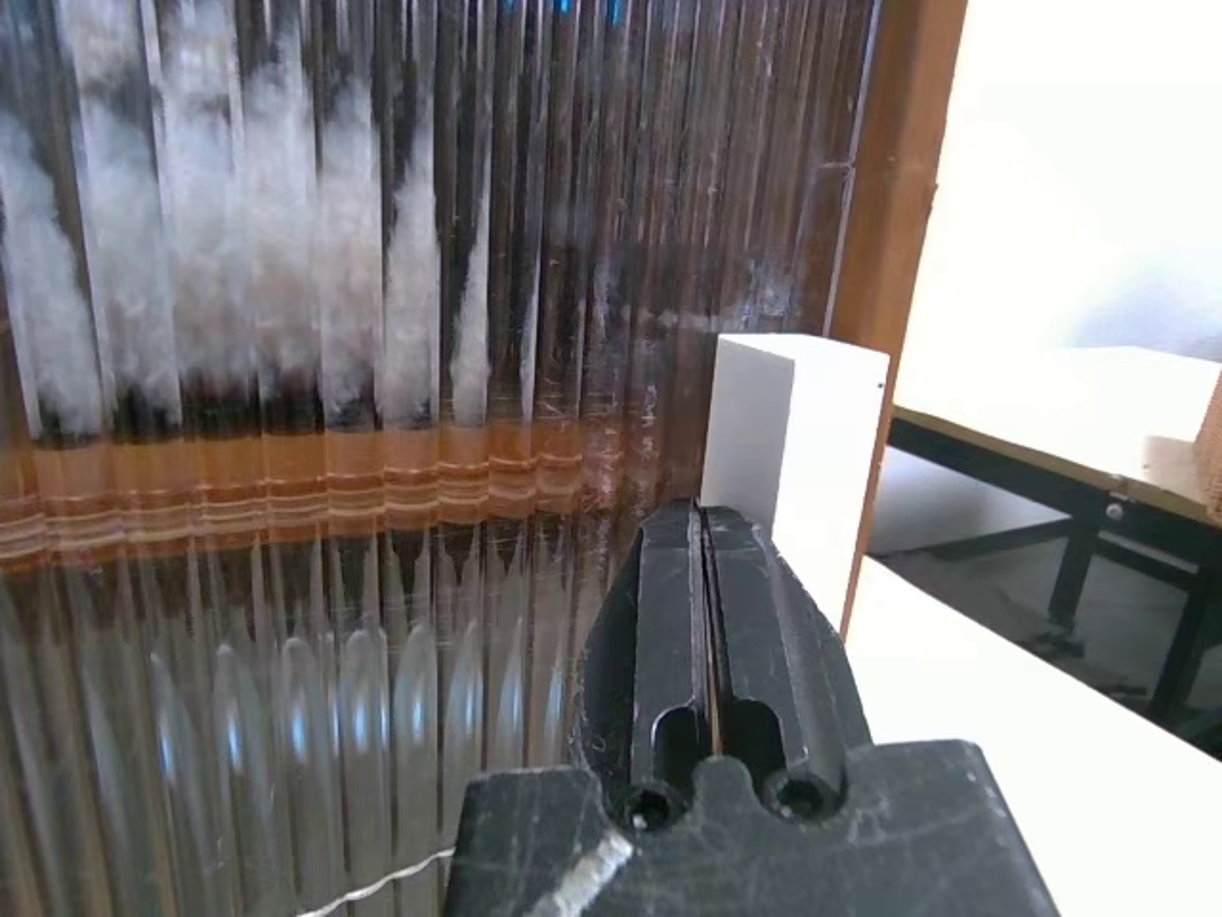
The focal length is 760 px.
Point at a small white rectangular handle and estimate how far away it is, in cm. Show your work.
Pixel: (795, 459)
Edge pixels: (705, 463), (865, 489)
Size in the image = sqrt((865 - 705)^2 + (489 - 463)^2) = 162 px
True size: about 2.5 cm
Depth = focal length * true size / size in the image = 760 * 2.5 / 162 = 11.7 cm
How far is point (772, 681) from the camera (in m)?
0.073
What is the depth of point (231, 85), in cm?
9.5
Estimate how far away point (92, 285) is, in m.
0.098
